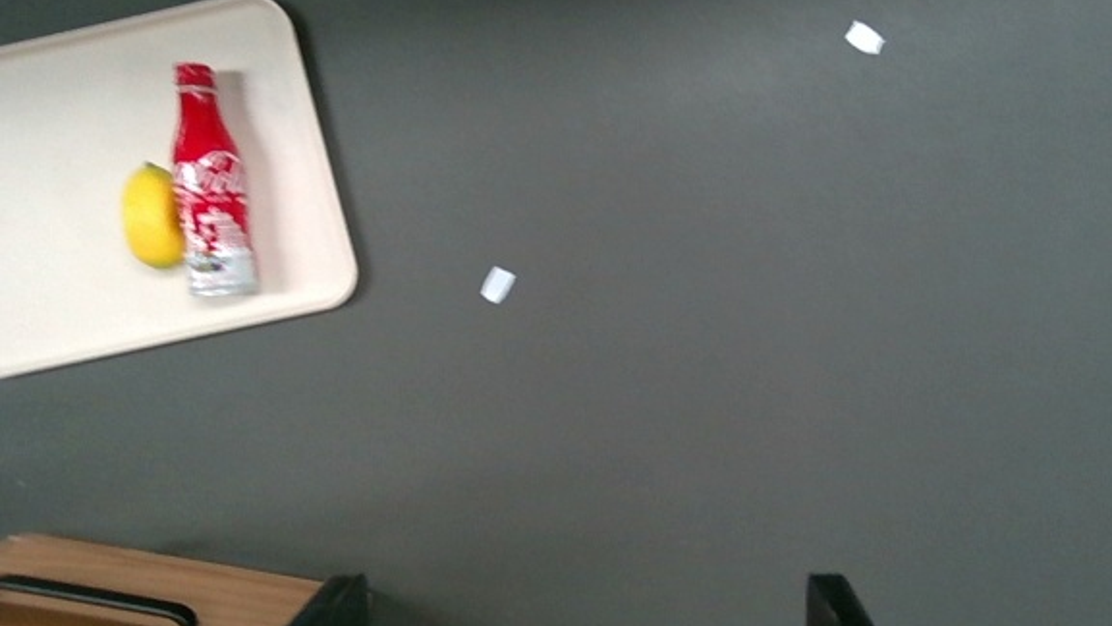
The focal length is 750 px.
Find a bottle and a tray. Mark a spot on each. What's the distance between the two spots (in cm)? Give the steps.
Bottle: pixel (207, 172), depth ≈ 58.3 cm
Tray: pixel (87, 95), depth ≈ 62.0 cm
Offset in the image plane ≈ 14.3 cm
Depth offset = 62.0 − 58.3 = 3.7 cm
Total distance = √(offset in the image plane² + depth offset²) = √(14.3² + 3.7²) = 14.8 cm
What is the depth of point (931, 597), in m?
0.671
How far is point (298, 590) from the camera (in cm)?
63.4
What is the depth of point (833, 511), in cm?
66.0
